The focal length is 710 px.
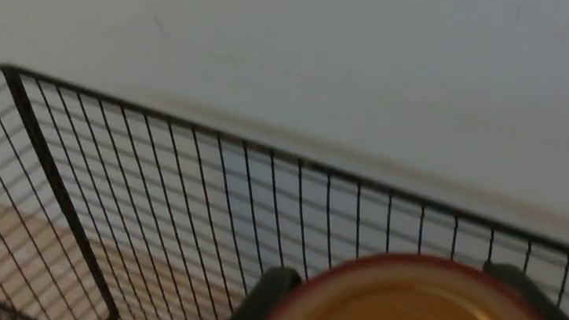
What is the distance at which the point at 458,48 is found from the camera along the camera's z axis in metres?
0.30

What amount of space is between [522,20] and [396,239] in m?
0.16

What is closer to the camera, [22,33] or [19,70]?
[19,70]

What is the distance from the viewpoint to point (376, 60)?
1.086 ft

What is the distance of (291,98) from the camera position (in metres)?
0.38

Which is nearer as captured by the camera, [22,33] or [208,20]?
[208,20]

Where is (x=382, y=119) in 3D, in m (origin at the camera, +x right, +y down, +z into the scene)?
(0.049, -0.020, 0.352)

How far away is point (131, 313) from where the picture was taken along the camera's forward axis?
0.52 meters

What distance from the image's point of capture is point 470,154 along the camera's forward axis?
0.34m

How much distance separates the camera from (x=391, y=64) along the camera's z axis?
1.076ft

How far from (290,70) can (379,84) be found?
50 millimetres

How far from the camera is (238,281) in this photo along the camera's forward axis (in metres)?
0.52

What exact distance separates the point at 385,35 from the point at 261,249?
203mm

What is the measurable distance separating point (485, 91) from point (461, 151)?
4.0 cm

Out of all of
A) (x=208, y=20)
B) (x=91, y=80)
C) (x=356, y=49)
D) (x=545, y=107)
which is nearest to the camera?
(x=545, y=107)

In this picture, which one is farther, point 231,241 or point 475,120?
point 231,241

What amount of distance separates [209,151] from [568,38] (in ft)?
0.74

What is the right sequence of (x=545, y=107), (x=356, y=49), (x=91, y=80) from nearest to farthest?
(x=545, y=107) → (x=356, y=49) → (x=91, y=80)

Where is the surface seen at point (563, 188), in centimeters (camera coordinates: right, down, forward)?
(13.0, 1.4, 32.2)

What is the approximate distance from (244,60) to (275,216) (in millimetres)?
110

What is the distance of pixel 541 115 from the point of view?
30.3cm

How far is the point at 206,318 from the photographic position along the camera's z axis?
51.8 cm

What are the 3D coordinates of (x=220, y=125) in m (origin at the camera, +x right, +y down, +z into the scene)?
(-0.037, -0.020, 0.420)
